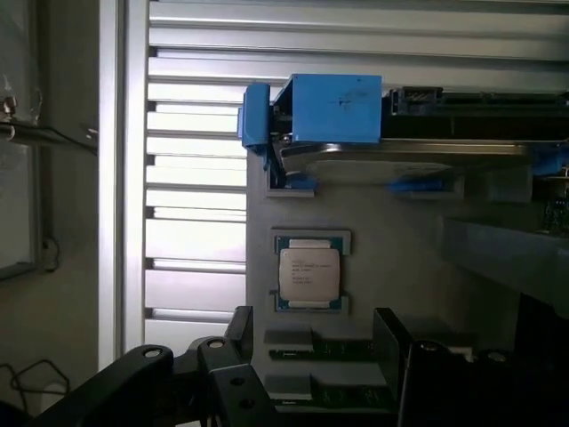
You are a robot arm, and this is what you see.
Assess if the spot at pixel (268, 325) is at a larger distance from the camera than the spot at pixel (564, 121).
Yep.

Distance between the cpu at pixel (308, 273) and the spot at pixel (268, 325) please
5.2 cm.

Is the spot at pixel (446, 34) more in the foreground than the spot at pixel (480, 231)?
Nope.

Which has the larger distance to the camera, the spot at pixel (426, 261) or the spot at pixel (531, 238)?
The spot at pixel (426, 261).

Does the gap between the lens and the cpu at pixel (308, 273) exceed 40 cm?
Nope.

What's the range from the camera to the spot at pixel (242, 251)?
26.6 cm.

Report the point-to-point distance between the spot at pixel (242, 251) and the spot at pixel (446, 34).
21.9 cm.

